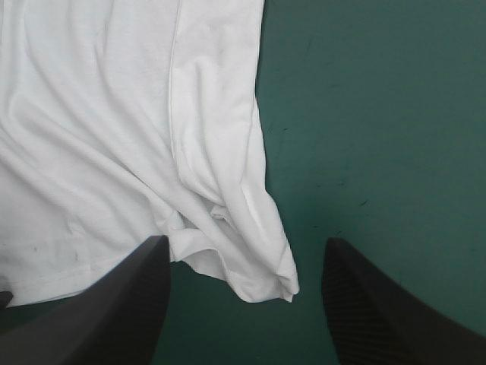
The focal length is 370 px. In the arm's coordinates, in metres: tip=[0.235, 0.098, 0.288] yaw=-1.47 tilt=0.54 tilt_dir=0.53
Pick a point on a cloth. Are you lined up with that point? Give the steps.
Cloth: at (132, 141)
Spot straight below the gripper: (299, 233)
Error right in the image ≈ -0.154 m
Error up in the image ≈ 0.081 m
Image right, in the arm's axes = (cos(yaw), sin(yaw)) = (cos(-1.47), sin(-1.47)) = (0.101, -0.995)
Image up, in the arm's axes = (-sin(yaw), cos(yaw)) = (0.995, 0.101)
Move = error right · image right + error up · image up = -0.154 · (0.101, -0.995) + 0.081 · (0.995, 0.101) = (0.065, 0.161) m
Target = tip + move = (0.235, 0.098) + (0.065, 0.161) = (0.300, 0.259) m
Length of the move = √(0.065² + 0.161²) = 0.174 m
Lined up (within 0.02 m)? 0.174 ≥ 0.02, so no
